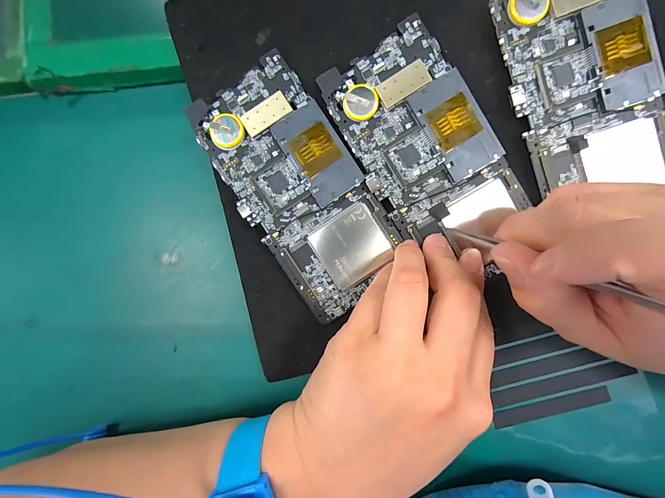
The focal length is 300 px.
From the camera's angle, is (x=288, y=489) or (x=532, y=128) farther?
(x=532, y=128)

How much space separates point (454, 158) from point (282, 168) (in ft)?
0.334

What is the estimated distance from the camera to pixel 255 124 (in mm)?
178

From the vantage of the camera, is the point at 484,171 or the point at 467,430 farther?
the point at 484,171

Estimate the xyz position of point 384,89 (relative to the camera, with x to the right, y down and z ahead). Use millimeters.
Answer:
(30, -92, 172)

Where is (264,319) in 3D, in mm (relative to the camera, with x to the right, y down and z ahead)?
(-44, 46, 193)

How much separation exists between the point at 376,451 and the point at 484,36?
0.223 m

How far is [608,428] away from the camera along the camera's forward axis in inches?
7.10

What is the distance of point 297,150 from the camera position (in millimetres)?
179

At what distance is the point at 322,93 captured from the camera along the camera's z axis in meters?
0.179

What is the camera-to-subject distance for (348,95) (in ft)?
0.577

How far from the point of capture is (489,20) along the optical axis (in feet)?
0.554

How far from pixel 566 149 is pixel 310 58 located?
0.518ft

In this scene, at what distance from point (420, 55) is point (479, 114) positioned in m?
0.049

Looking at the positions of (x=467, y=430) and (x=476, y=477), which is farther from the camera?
(x=476, y=477)

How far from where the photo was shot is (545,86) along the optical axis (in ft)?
0.550

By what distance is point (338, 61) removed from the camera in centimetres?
17.7

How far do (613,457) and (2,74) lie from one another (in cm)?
47.2

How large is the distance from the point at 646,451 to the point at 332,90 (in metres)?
0.283

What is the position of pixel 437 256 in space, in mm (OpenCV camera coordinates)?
(57, 4, 161)

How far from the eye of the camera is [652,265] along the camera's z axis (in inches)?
3.10
